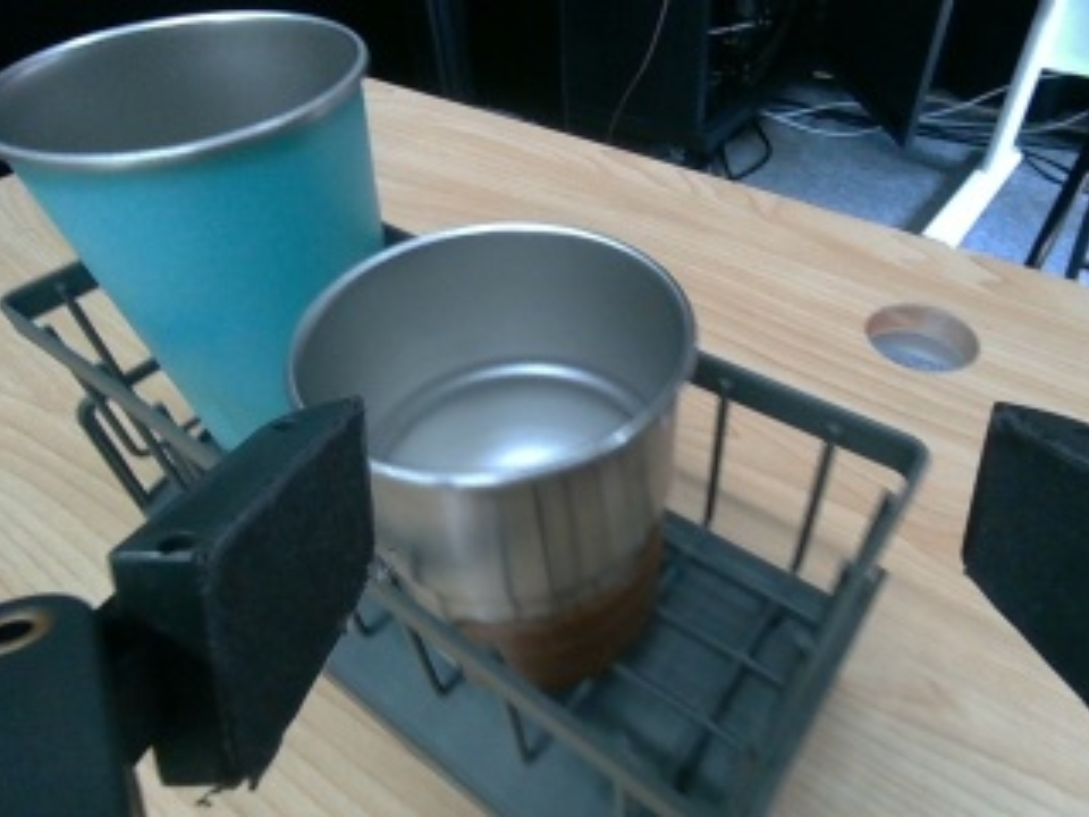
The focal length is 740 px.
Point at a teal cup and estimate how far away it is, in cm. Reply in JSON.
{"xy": [233, 233], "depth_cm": 15.6}
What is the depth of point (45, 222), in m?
0.438
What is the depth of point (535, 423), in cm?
18.1
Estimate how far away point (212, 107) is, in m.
0.204
